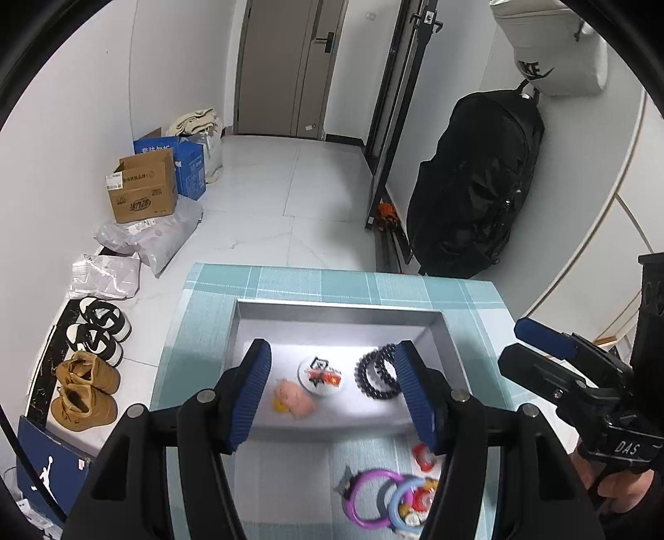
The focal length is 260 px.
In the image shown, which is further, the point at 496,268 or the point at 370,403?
the point at 496,268

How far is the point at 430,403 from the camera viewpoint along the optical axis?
0.231 feet

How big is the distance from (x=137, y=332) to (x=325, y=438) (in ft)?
2.43

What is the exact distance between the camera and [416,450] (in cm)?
17.9

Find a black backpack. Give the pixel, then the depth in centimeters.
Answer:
(472, 187), 39.2 centimeters

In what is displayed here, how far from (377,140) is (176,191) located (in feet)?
5.22

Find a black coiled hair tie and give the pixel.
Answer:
[377,371]

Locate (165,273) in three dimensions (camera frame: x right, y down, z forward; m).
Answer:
(-0.596, -0.034, 0.782)

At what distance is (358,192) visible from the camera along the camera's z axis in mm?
1431

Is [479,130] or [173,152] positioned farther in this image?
[173,152]

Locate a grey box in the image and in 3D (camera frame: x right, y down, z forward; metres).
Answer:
(341, 313), at (0.008, 0.025, 0.208)

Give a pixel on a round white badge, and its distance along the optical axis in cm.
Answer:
(321, 374), 21.4 cm

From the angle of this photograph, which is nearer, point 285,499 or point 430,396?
point 430,396

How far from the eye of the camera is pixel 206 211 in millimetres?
1076

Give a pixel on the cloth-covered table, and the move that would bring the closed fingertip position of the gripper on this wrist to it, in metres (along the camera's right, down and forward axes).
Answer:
(208,298), offset (-0.133, -0.018, 0.123)

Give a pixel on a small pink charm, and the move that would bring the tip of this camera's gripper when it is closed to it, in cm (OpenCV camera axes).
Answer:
(293, 399), offset (-2.9, 5.5, 5.2)

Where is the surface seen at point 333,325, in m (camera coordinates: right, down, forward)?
(0.001, 0.036, 0.219)

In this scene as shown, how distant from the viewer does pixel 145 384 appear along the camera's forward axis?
515mm

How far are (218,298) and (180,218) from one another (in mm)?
800

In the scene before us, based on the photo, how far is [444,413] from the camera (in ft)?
0.22

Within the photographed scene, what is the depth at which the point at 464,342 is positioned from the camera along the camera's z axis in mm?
270

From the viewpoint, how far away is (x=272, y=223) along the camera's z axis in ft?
3.57

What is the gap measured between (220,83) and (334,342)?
231.3cm
